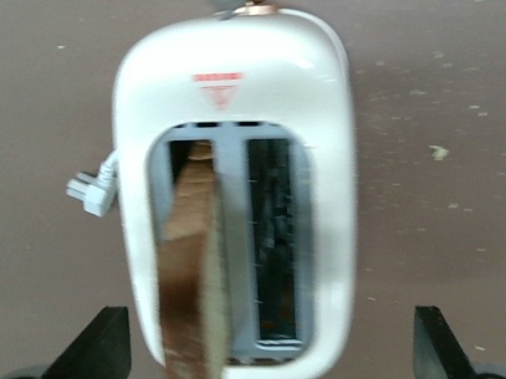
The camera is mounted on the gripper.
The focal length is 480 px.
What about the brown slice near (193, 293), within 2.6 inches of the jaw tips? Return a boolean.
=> true
